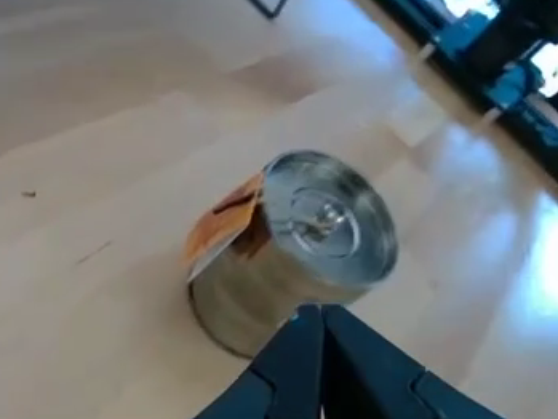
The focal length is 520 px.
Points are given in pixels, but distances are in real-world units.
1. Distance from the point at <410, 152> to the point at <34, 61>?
0.32 m
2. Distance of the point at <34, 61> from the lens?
0.32 m
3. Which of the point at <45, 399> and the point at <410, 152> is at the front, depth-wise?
The point at <45, 399>
